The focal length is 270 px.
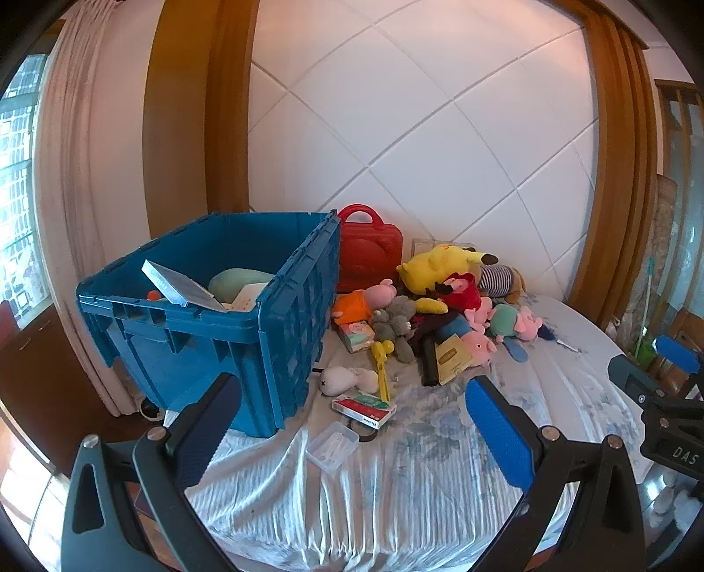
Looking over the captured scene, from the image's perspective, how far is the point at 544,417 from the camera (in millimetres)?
454

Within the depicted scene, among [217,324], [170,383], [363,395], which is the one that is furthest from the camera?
[363,395]

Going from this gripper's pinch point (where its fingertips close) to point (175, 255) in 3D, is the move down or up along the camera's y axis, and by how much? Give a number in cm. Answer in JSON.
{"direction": "up", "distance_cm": 13.8}

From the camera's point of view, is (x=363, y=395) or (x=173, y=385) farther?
(x=363, y=395)

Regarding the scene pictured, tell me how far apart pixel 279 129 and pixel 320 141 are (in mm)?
162

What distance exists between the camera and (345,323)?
2.334ft

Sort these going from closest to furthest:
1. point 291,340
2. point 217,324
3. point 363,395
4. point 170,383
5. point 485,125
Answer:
point 217,324 → point 291,340 → point 170,383 → point 363,395 → point 485,125

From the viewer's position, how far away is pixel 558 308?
0.906 metres

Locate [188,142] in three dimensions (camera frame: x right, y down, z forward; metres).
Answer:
(-0.544, -0.519, 0.680)

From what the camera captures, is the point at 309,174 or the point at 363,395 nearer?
the point at 363,395

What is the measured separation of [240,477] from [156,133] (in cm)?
107.1

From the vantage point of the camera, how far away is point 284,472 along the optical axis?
1.215 ft

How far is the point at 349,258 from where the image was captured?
2.808 feet

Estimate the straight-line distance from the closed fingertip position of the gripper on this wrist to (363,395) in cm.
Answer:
42.3

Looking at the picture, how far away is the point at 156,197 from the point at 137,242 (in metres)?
0.434

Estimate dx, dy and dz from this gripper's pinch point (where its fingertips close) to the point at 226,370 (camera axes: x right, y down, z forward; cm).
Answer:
(-16.0, 6.1, 18.5)

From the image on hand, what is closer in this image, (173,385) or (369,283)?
(173,385)

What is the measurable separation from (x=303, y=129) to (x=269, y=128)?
129mm

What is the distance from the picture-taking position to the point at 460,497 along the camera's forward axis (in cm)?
32.8

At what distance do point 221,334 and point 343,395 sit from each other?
1.031 feet

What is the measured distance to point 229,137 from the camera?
2.391 feet

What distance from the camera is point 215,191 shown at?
79.6 cm

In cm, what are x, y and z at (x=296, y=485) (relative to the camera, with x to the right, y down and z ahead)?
(-8.7, 30.4, 35.1)

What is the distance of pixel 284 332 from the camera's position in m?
0.303

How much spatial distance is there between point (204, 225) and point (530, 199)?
47.08 inches

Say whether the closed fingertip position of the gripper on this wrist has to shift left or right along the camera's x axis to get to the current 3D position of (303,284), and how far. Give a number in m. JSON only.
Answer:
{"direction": "left", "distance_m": 0.065}

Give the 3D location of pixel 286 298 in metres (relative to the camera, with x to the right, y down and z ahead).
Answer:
(-0.077, 0.003, 0.319)
